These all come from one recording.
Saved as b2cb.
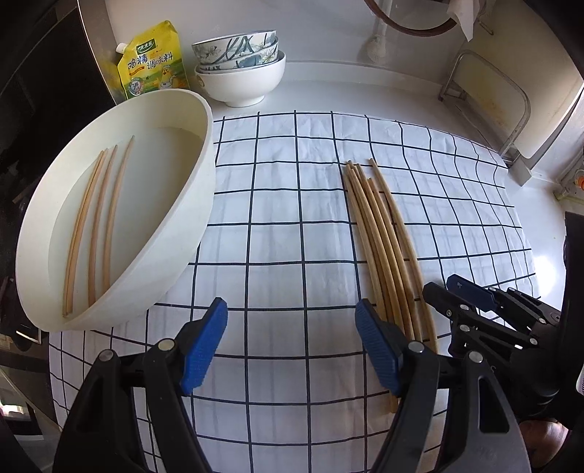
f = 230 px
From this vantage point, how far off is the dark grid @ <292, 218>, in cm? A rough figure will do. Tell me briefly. Approximately 21 cm.
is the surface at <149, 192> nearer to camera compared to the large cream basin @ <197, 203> Nope
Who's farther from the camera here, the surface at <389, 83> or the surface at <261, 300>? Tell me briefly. Looks like the surface at <389, 83>.
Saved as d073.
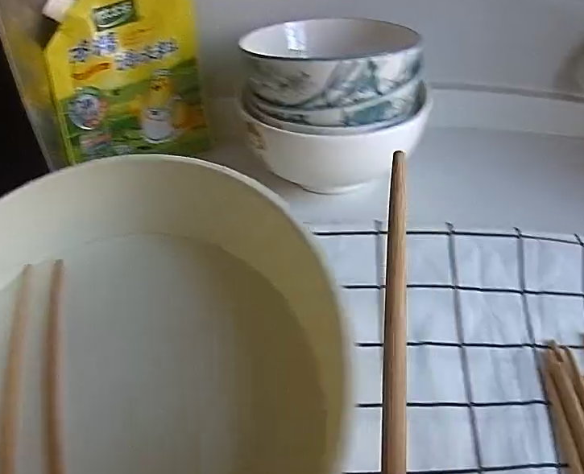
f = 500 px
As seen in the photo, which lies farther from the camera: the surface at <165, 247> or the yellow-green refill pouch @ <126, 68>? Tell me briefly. The yellow-green refill pouch @ <126, 68> is further away.
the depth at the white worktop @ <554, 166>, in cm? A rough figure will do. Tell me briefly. Somewhere near 41 cm.
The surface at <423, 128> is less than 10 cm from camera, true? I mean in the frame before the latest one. Nope
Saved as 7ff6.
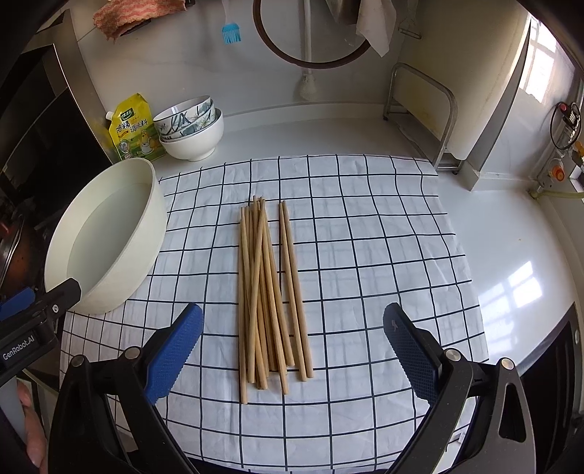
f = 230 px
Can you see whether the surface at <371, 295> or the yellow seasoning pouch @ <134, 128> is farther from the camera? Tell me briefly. My answer is the yellow seasoning pouch @ <134, 128>.
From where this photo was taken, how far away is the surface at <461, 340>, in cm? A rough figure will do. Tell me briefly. Depth: 21 cm.
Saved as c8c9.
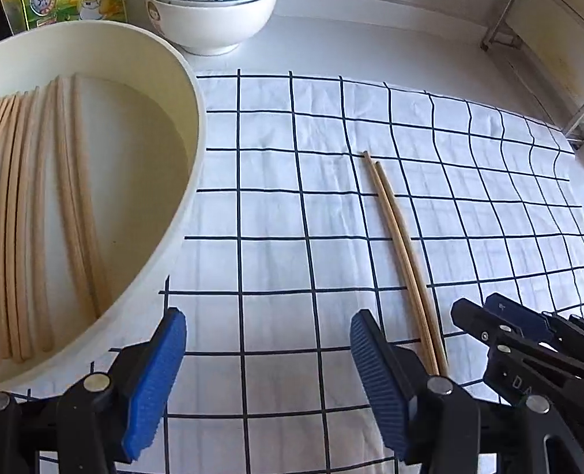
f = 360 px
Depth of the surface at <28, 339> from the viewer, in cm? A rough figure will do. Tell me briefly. Around 16 cm.
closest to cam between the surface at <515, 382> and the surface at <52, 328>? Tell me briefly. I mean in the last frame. Should be the surface at <515, 382>.
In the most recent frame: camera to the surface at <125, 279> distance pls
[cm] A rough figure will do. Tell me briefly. About 19 cm.
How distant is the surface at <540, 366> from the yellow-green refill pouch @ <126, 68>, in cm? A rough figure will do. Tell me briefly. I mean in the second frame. That's roughly 38 cm.
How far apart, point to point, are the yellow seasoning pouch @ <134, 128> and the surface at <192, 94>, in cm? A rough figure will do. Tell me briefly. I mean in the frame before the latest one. Close to 16 cm.
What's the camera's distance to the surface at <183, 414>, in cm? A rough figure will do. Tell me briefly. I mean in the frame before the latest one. Maybe 18 cm.
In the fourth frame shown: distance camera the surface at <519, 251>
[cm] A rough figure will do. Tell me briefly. The camera is 28 cm from the surface at <519, 251>.
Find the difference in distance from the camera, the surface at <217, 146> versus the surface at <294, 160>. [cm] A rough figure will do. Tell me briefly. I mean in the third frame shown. 9 cm behind.
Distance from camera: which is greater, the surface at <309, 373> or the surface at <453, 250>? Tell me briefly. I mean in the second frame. The surface at <453, 250> lies farther out.
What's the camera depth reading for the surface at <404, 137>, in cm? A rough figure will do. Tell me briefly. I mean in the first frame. Looks like 25 cm.
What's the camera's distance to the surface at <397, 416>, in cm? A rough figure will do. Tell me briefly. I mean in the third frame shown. Estimated at 17 cm.
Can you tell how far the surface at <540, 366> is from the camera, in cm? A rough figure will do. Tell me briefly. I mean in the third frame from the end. I'd estimate 26 cm.
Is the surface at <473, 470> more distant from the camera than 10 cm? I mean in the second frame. Yep
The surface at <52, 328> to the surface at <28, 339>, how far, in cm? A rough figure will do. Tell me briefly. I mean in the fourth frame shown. About 2 cm apart.
